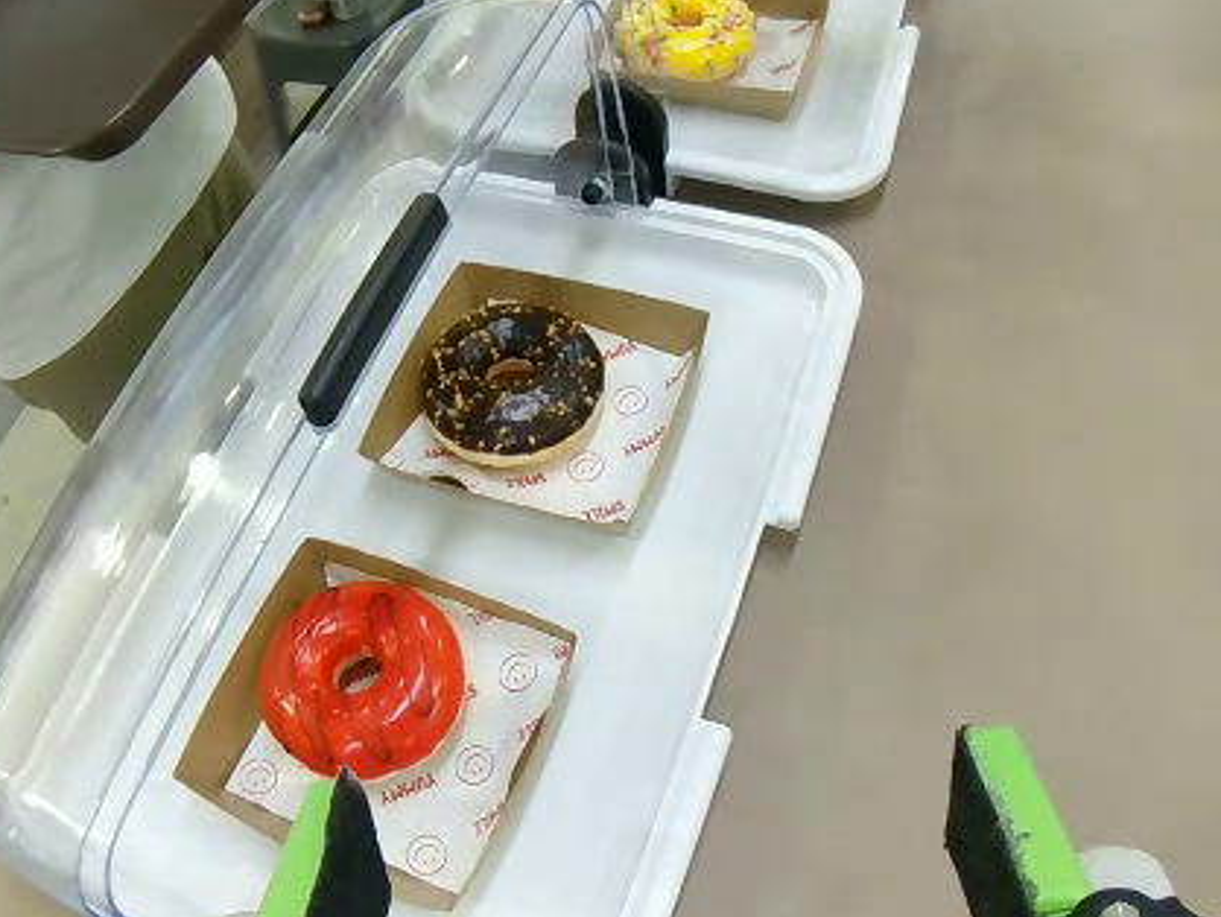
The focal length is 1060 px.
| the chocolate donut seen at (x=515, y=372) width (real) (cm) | 9.0 |
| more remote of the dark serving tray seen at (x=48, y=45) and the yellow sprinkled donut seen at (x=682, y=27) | yellow sprinkled donut |
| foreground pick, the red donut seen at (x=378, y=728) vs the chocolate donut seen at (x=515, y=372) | red donut |
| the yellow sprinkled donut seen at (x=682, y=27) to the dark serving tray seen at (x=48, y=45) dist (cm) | 40.2 |
